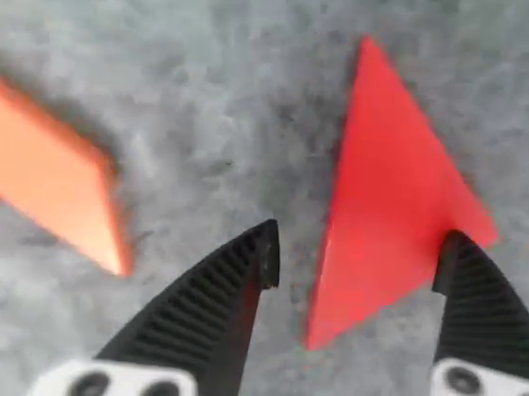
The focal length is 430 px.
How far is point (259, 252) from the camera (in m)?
0.109
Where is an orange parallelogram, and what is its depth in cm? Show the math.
Location: (67, 174)
Edges: (33, 220), (90, 140)
Apparent span = sqrt((90 - 33)**2 + (220 - 140)**2) = 98 px
True span ~ 2.8 cm
Distance = focal length * true span / apparent span = 430 * 2.8 / 98 = 12.3 cm
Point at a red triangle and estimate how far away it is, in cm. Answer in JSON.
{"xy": [394, 216], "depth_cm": 12.1}
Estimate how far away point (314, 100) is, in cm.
11.5
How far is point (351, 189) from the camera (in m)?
0.118
